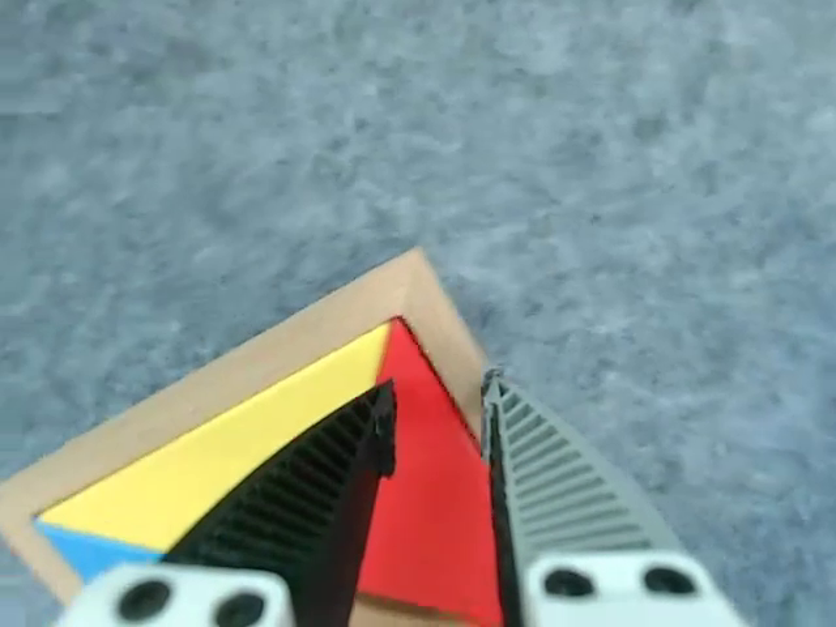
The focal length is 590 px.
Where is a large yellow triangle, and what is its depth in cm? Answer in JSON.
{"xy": [144, 506], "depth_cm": 13.5}
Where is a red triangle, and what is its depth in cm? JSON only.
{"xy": [431, 558], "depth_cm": 13.9}
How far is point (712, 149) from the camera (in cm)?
12.2
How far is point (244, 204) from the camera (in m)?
0.125
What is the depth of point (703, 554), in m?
0.150
